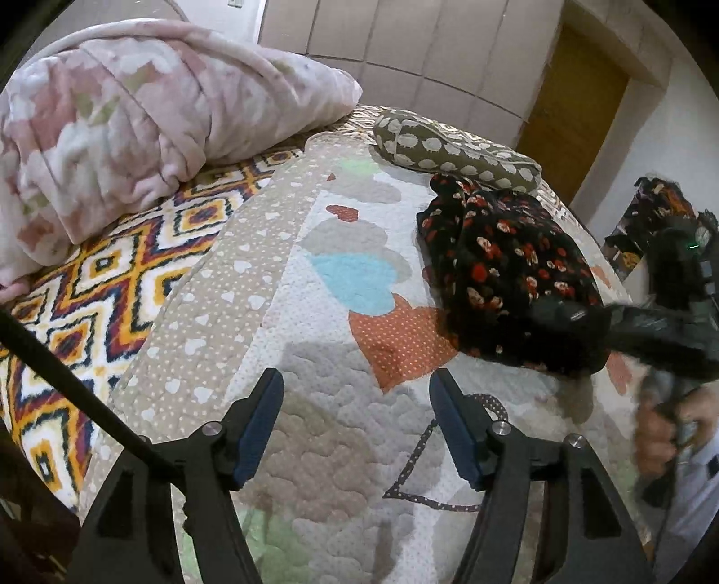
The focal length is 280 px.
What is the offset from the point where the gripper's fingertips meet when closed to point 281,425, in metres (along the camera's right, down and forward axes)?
(-0.051, 0.050, 0.040)

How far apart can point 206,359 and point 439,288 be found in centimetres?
24.1

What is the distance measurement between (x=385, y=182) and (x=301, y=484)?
1.540 feet

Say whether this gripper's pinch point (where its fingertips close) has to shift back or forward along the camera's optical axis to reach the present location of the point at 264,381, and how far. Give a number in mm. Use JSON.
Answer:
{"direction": "back", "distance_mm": 34}

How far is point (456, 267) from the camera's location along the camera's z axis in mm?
242

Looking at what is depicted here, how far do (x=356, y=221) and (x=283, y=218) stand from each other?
96mm

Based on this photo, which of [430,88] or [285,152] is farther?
[430,88]

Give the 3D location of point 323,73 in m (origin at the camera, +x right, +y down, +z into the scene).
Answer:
(-0.078, -0.539, 0.484)

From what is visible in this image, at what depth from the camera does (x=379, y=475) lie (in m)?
0.16

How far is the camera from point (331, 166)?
18.41 inches

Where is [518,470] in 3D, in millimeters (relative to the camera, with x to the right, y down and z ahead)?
(39, 40, 49)

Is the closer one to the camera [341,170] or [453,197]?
[453,197]

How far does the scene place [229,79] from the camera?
27.0 centimetres

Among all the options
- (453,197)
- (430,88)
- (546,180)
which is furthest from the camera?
(546,180)

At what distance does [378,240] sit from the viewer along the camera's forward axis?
1.106 feet

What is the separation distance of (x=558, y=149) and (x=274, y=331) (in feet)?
10.88

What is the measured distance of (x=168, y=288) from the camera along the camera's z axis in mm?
228

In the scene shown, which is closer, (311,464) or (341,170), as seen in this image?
(311,464)

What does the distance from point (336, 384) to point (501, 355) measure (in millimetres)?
158

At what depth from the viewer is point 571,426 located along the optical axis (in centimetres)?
20.4

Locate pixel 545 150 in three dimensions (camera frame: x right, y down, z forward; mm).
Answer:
(1995, -1594, 2090)

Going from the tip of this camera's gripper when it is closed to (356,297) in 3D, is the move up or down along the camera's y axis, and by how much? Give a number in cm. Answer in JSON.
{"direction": "up", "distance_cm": 3.9}

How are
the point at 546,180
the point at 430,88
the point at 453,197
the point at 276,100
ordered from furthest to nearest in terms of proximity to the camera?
the point at 546,180 > the point at 430,88 > the point at 276,100 > the point at 453,197

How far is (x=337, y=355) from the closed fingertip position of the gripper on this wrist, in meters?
0.09

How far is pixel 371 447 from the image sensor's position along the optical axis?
17.4 centimetres

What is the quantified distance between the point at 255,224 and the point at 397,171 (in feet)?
1.12

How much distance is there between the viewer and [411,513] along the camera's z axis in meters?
0.14
